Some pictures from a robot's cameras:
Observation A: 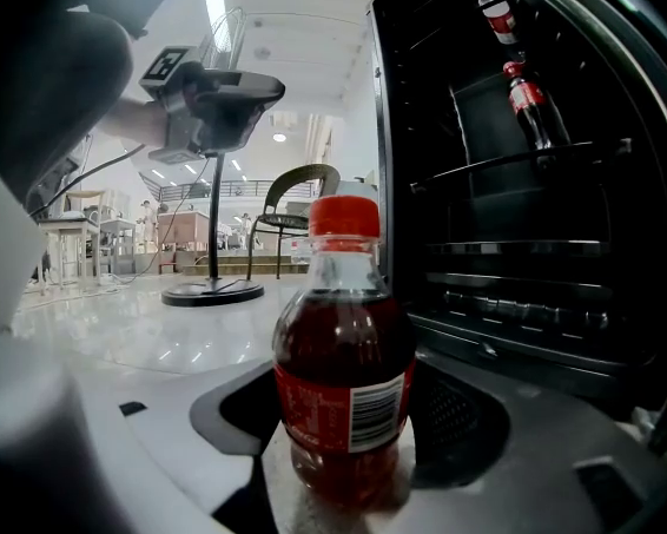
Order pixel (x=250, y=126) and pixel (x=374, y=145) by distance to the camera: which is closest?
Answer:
In this photo, of pixel (x=250, y=126) and pixel (x=374, y=145), the one closer to the camera is pixel (x=250, y=126).
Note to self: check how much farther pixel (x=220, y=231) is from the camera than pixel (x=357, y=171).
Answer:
From the viewpoint, pixel (x=220, y=231) is farther than pixel (x=357, y=171) by approximately 2.18 m.
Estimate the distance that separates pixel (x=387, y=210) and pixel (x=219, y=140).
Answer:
The straight-line distance between pixel (x=387, y=210) and pixel (x=219, y=140) is 0.27 m.
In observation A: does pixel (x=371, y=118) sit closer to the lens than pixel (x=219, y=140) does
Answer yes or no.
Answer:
No
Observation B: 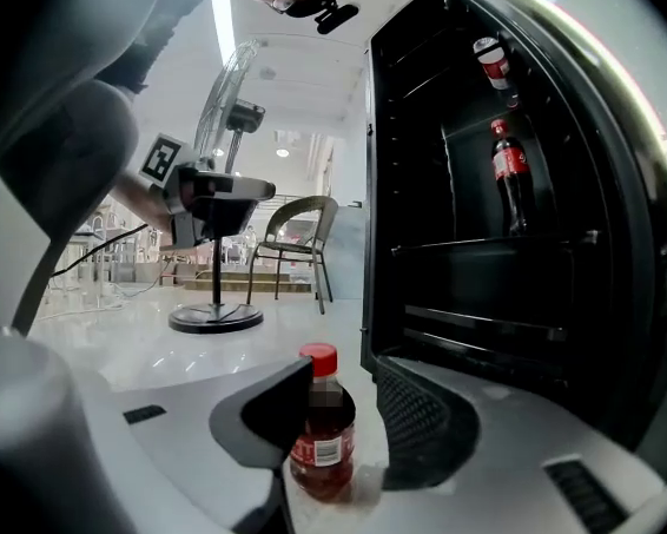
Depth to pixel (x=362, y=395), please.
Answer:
The camera's distance to pixel (x=362, y=395) comes out to 0.29 m.
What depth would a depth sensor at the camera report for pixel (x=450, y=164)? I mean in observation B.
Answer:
Measured from the camera, pixel (x=450, y=164) is 0.47 m away.
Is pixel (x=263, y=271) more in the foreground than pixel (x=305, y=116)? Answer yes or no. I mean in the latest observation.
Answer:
Yes
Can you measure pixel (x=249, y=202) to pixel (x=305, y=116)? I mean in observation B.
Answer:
Taking depth into account, pixel (x=249, y=202) and pixel (x=305, y=116) are 3.72 m apart.
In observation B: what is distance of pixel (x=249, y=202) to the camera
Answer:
The distance from the camera to pixel (x=249, y=202) is 0.23 m.
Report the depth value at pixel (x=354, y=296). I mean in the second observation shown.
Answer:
Pixel (x=354, y=296) is at a depth of 1.58 m.
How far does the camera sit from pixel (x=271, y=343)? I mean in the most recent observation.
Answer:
Pixel (x=271, y=343) lies at roughly 0.54 m from the camera.
